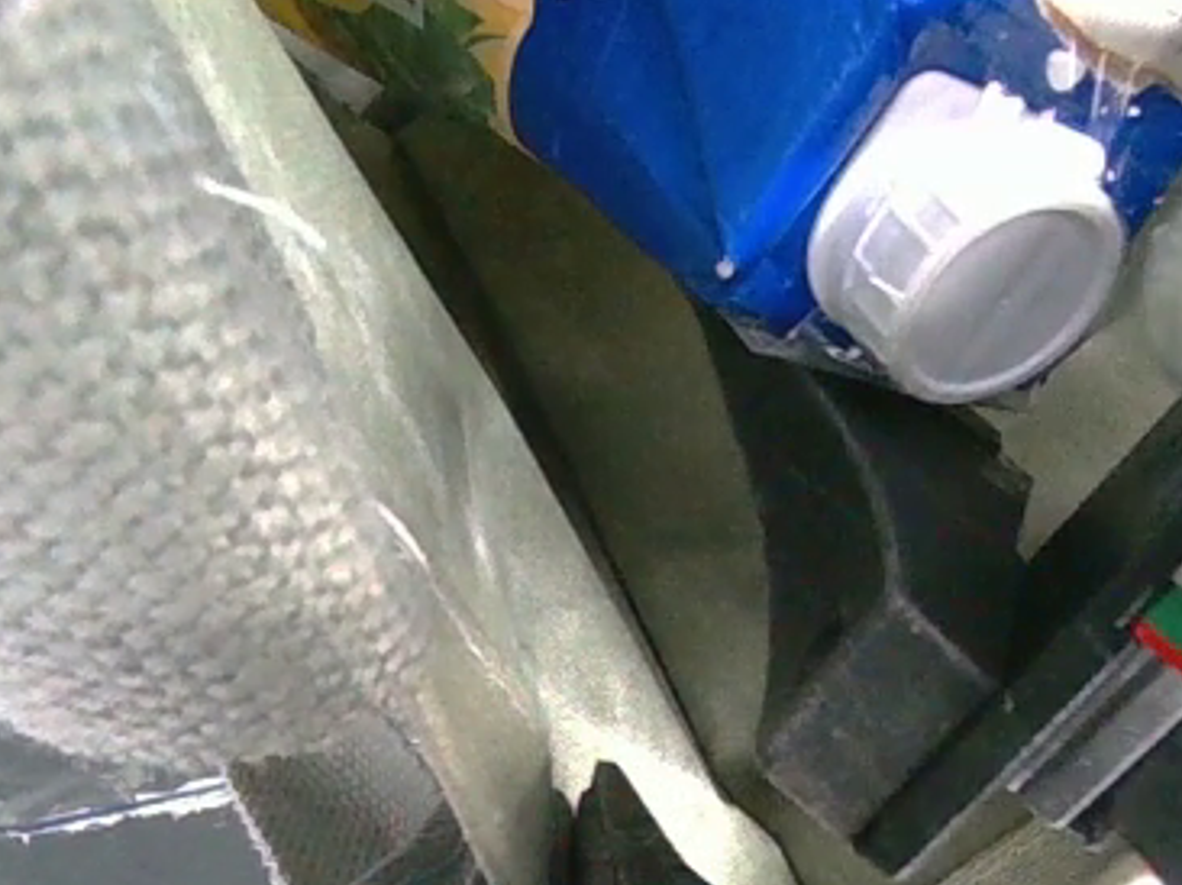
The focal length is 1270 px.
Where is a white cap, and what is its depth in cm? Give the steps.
Position in the image: (970, 234)
Endpoints: (895, 380), (1036, 118)
Size in the image = √((1036 − 895)² + (380 − 118)²) = 298 px
Actual size ≈ 3.0 cm
Distance from the camera = focal length × actual size ÷ size in the image = 1270 × 3.0 ÷ 298 = 12.8 cm
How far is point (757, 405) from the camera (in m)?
0.155
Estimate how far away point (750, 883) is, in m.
0.193
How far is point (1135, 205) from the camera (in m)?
0.142
